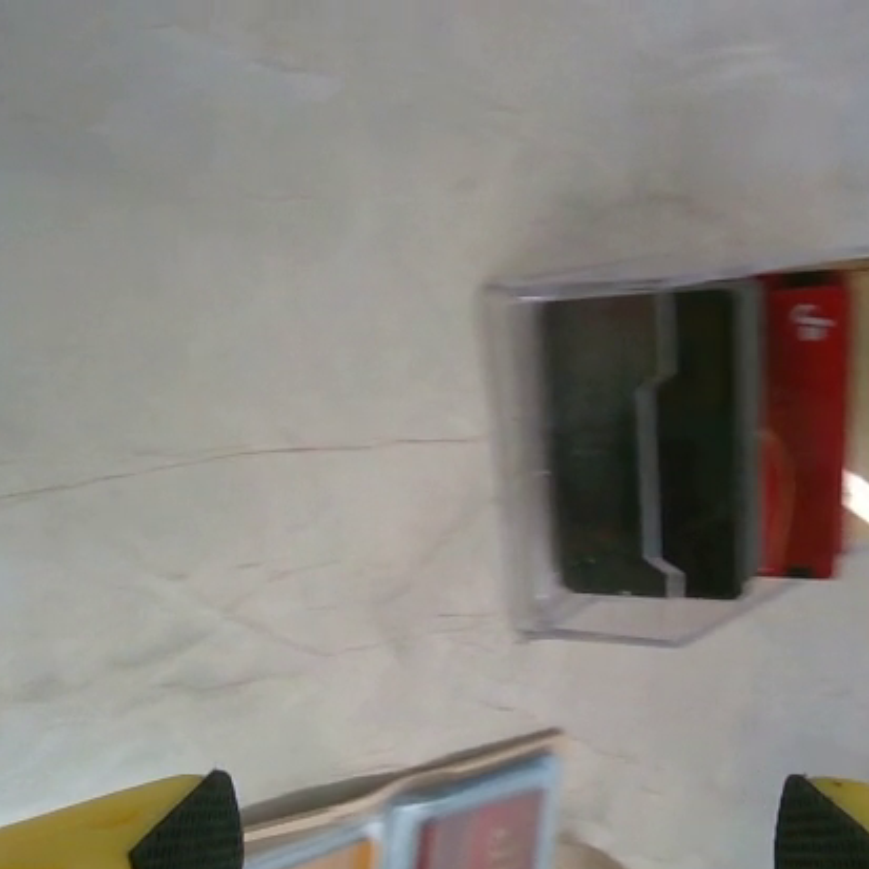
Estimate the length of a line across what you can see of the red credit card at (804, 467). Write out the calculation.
Real span ~ 9.3 cm
Endpoints: (803, 577), (807, 272)
Apparent span = sqrt((807 - 803)**2 + (577 - 272)**2) = 305 px
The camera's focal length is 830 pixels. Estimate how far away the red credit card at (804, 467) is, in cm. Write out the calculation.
Distance = focal length * real span / apparent span = 830 * 9.3 / 305 = 25.3 cm
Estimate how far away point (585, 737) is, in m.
0.29
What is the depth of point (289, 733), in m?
0.20
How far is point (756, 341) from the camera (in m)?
0.22
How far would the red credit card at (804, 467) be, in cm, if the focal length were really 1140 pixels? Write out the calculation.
Distance = focal length * real span / apparent span = 1140 * 9.3 / 305 = 34.8 cm
